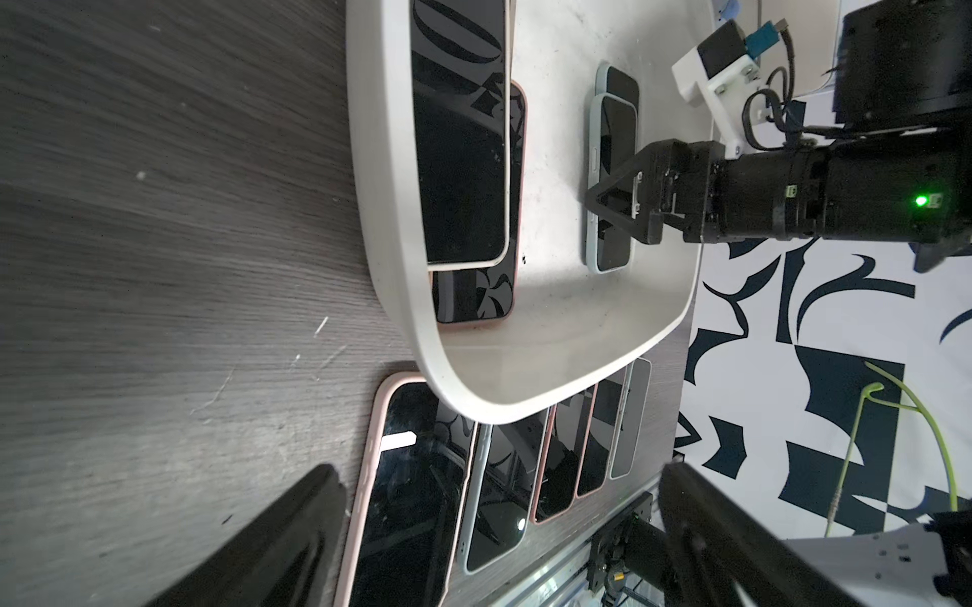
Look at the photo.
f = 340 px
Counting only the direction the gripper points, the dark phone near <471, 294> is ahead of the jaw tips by 0.131 m.
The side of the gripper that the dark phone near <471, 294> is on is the left.
